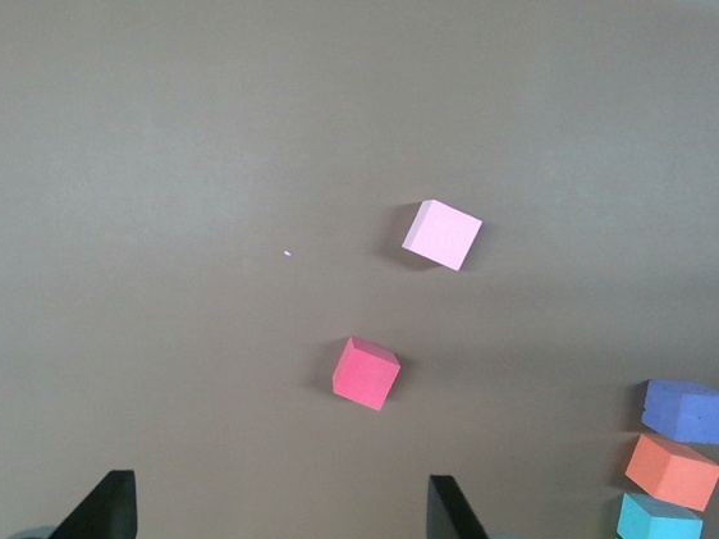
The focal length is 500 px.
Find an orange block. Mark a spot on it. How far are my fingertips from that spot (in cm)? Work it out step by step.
Where the fingertips would meet: pixel (282, 500), depth ≈ 16.4 cm
Orange block: pixel (674, 474), depth ≈ 60.0 cm
Forward = object depth - fingertip depth = 60.0 - 16.4 = 43.6 cm
Right of the fingertips ≈ 45.2 cm
Down from the fingertips ≈ 13.5 cm
Straight-line distance = √(forward² + right² + down²) = √(43.6² + 45.2² + 13.5²) = 64.2 cm
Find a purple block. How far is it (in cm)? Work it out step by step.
Position in the image: (681, 409)
Edge pixels: (680, 442), (682, 380)
Span in pixels = √((682 - 680)² + (442 - 380)²) = 62 px
Physical span ≈ 7.8 cm
Depth = focal length · physical span / span in pixels = 500 · 7.8 / 62 = 62.9 cm
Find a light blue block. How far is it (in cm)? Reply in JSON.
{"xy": [660, 530], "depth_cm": 61.7}
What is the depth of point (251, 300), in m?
0.626
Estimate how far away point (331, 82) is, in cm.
58.1
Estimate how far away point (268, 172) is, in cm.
60.0
